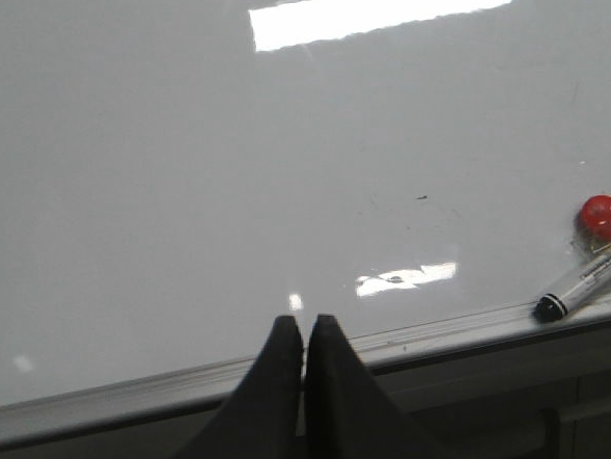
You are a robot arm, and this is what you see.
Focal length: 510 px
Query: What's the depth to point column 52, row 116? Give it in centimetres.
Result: About 31.6 centimetres from the camera.
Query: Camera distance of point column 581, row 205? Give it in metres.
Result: Around 0.325 metres.
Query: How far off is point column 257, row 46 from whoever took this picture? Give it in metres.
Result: 0.331 metres, roughly.
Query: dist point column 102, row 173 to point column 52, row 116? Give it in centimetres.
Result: They're about 4.9 centimetres apart.
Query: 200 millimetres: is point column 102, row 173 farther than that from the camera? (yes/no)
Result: yes
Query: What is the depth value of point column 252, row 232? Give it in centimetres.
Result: It's 30.9 centimetres away.
